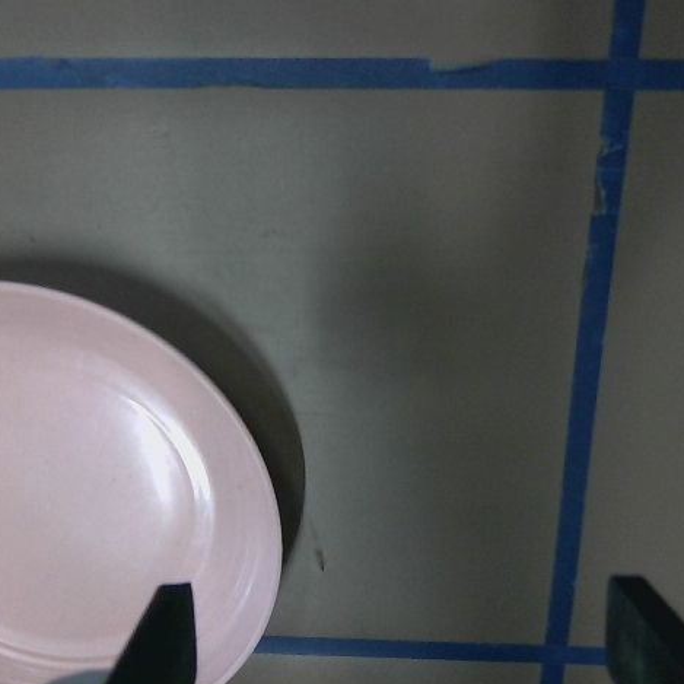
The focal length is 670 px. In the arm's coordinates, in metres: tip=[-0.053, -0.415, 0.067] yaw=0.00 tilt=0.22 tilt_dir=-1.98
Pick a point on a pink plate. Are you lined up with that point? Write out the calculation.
Pink plate: pixel (63, 467)
Spot straight below the gripper: (399, 430)
Offset right in the image ≈ -0.129 m
Offset up in the image ≈ -0.017 m
Image right, in the arm's axes = (cos(yaw), sin(yaw)) = (cos(0.00), sin(0.00)) = (1.000, 0.000)
Image up, in the arm's axes = (-sin(yaw), cos(yaw)) = (0.000, 1.000)
Move = offset right * image right + offset up * image up = -0.129 * (1.000, 0.000) + (-0.017) * (0.000, 1.000) = (-0.129, -0.017) m
Target = tip + move = (-0.053, -0.415) + (-0.129, -0.017) = (-0.182, -0.432) m
Distance to move = sqrt((-0.129)^2 + (-0.017)^2) = 0.130 m
Lined up (within 0.02 m)? 0.130 >= 0.02, so no
